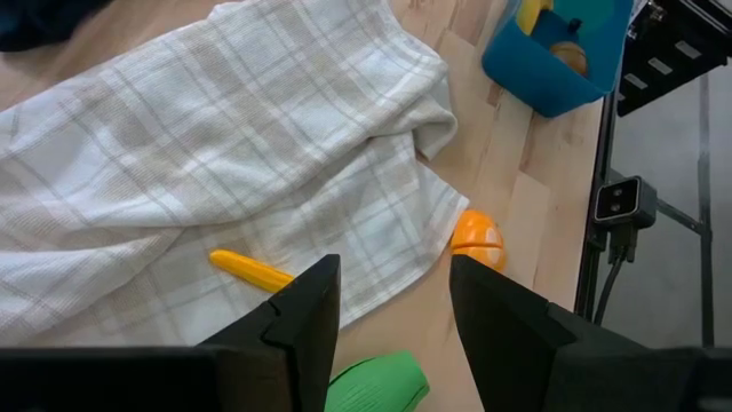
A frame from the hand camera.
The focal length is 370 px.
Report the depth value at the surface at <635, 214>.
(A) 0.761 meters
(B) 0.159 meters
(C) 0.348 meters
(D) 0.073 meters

(C) 0.348 meters

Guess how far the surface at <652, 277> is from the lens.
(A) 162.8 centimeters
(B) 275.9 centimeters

(A) 162.8 centimeters

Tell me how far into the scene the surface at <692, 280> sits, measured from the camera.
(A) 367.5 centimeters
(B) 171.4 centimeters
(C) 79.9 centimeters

(B) 171.4 centimeters

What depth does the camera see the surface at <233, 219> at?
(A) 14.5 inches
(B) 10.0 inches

(B) 10.0 inches

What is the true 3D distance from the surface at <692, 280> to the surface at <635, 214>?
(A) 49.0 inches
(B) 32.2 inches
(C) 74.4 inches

(C) 74.4 inches

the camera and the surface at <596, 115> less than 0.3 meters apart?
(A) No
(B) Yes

(A) No

